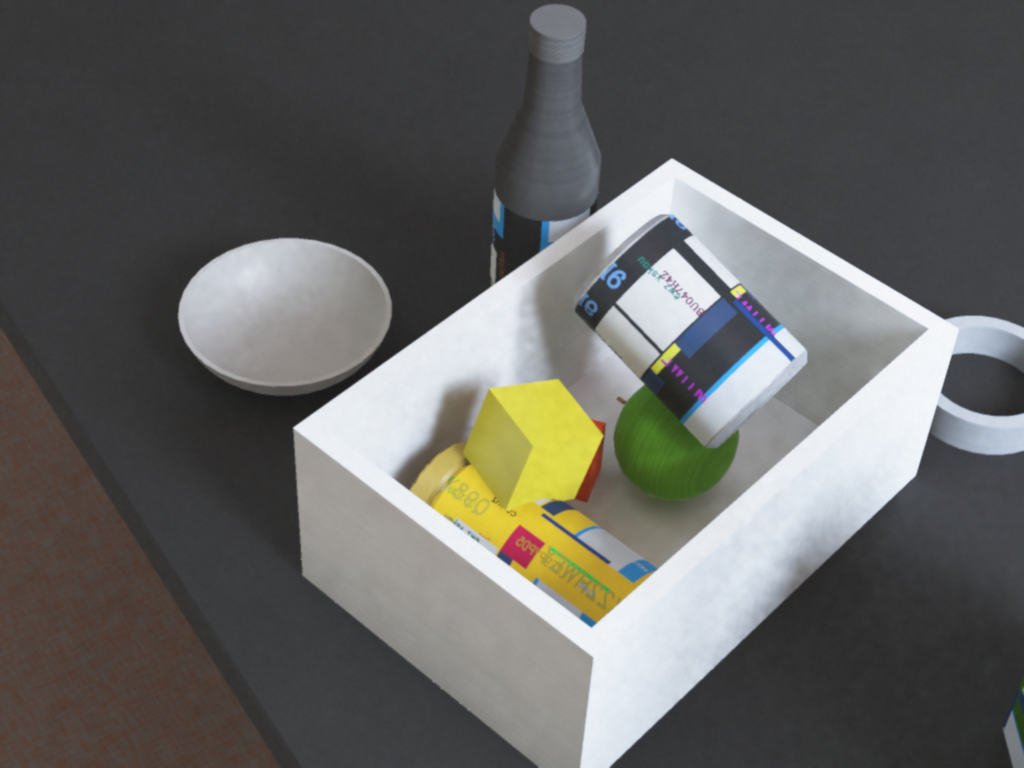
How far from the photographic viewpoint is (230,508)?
1.069 m

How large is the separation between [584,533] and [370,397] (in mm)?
131

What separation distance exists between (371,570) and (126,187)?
15.86 inches

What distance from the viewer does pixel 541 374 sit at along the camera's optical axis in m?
1.104

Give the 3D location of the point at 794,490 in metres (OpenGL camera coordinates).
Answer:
(0.142, -0.054, -0.954)

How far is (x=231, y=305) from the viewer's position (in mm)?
1166

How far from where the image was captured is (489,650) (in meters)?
0.931

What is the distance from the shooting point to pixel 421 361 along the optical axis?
0.990 metres

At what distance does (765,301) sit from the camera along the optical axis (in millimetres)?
1101

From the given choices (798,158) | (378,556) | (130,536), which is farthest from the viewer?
(130,536)

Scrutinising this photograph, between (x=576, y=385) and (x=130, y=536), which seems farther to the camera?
(x=130, y=536)

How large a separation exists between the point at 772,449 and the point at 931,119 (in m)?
0.351

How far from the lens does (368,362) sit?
115.3cm

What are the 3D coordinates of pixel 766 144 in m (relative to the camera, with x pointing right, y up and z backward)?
(0.176, 0.166, -1.313)

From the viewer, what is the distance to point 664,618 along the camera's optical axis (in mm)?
907

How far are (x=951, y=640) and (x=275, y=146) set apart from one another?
22.23 inches

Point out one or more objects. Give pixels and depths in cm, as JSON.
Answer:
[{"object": "bottle", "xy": [545, 147], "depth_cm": 104.7}, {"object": "can", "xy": [688, 329], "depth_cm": 97.6}]

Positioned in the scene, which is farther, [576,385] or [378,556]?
[576,385]
